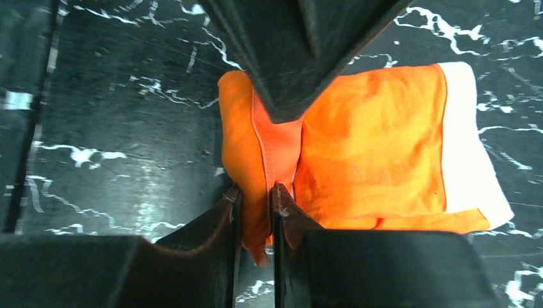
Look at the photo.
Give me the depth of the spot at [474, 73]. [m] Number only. 0.206
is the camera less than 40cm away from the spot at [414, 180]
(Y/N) Y
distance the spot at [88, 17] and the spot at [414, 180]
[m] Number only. 0.209
